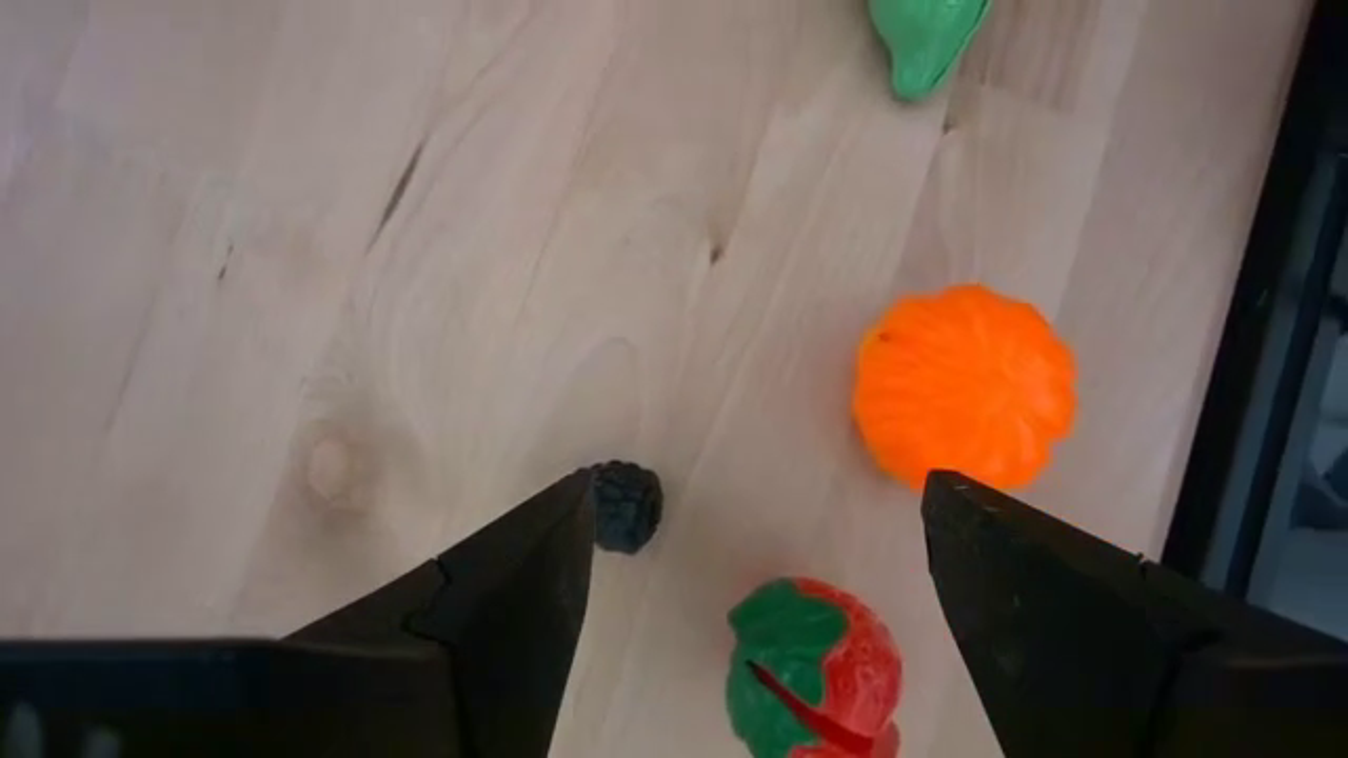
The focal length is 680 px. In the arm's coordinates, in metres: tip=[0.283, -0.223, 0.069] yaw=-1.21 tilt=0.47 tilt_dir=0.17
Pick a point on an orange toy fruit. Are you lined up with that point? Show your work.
Orange toy fruit: pixel (965, 369)
Where the gripper would land: (704, 491)
Gap right in the picture ≈ 0.054 m
Gap up in the picture ≈ 0.026 m
Picture right, in the arm's axes = (cos(yaw), sin(yaw)) = (cos(-1.21), sin(-1.21)) = (0.353, -0.936)
Picture up, in the arm's axes = (-sin(yaw), cos(yaw)) = (0.936, 0.353)
Move = gap right × picture right + gap up × picture up = 0.054 × (0.353, -0.936) + 0.026 × (0.936, 0.353) = (0.043, -0.041) m
New position = tip + move = (0.283, -0.223) + (0.043, -0.041) = (0.326, -0.264) m
Length of the move = √(0.043² + (-0.041)²) = 0.059 m
Lined up (within 0.02 m)? 0.059 ≥ 0.02, so no
